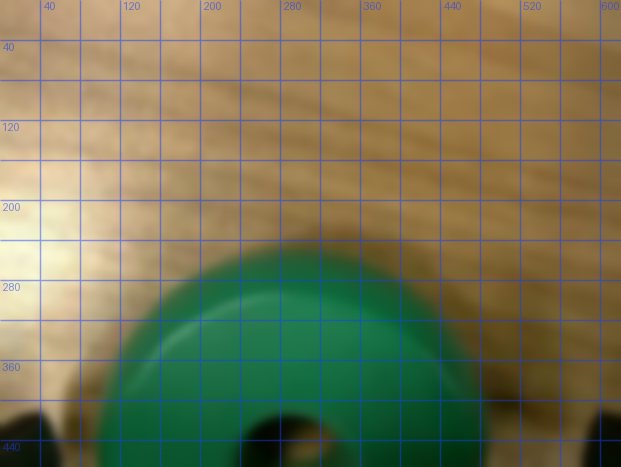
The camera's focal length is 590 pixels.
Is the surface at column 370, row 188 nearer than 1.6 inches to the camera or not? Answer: no
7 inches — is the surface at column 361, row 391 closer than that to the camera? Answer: yes
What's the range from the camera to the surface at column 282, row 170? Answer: 3.8 inches
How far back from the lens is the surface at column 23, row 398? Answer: 3.9 inches
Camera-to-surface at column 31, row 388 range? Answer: 3.9 inches
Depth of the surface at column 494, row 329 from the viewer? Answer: 3.9 inches
